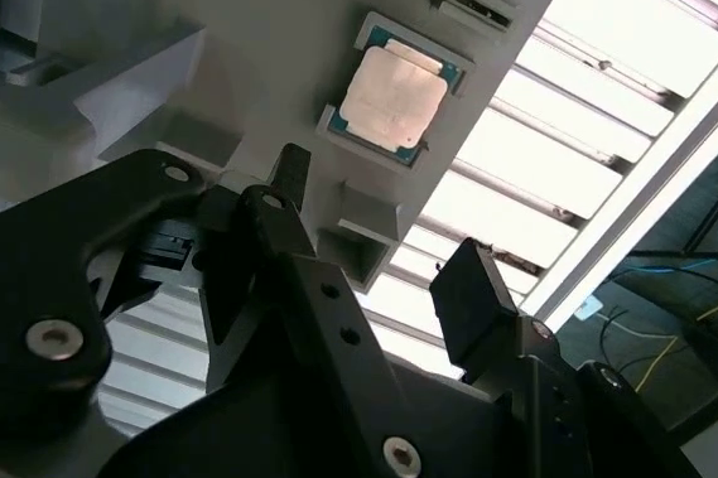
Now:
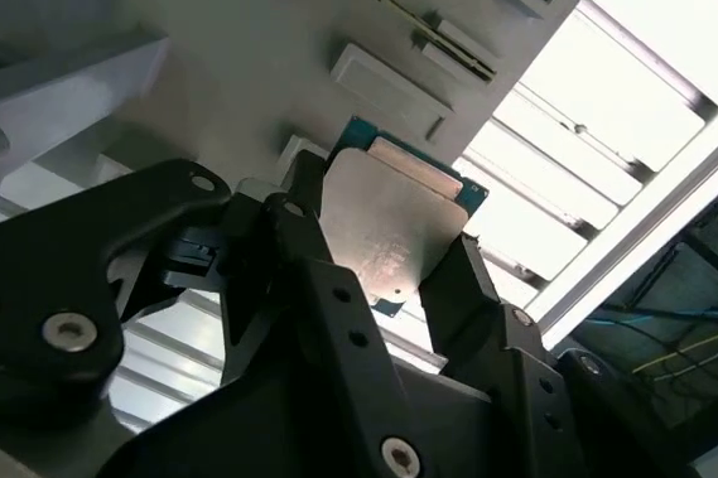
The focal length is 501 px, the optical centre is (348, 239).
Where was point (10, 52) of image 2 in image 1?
[69, 61]
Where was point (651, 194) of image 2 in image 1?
[683, 123]
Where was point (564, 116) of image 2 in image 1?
[587, 55]
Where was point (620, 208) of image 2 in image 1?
[652, 140]
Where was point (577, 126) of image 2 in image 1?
[601, 63]
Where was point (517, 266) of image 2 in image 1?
[555, 209]
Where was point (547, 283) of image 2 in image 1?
[586, 222]
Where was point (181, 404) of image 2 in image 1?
hidden
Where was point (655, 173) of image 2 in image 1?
[686, 100]
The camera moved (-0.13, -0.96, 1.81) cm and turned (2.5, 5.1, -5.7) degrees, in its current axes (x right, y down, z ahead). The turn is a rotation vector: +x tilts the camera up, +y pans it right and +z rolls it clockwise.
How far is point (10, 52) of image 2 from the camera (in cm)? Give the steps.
Same point in image 1: (69, 61)
Lens distortion: small
With the camera's turn undone = (69, 61) rotated by (-2.5, -5.1, 5.7) degrees = (32, 46)
Disparity in x = 32 - 10 = 22 px
Pixels from centre = 32 - 348 = -316 px
Depth = (focal length × move right - pixels from centre × move ahead) / disparity = (501 × (-0.13) - (-316) × 1.81) / 22 = (-65.13 - (-571.96)) / 22 = 506.83 / 22 = 23.0 cm
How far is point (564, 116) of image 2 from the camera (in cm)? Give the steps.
Same point in image 1: (587, 55)
Lens distortion: small
With the camera's turn undone = (587, 55) rotated by (-2.5, -5.1, 5.7) degrees = (547, 107)
Disparity in x = 547 - 564 = -17 px
Pixels from centre = 547 - 348 = 199 px
Depth = (focal length × move right - pixels from centre × move ahead) / disparity = (501 × (-0.13) - 199 × 1.81) / (-17) = (-65.13 - 360.19) / (-17) = -425.32 / (-17) = 25.0 cm
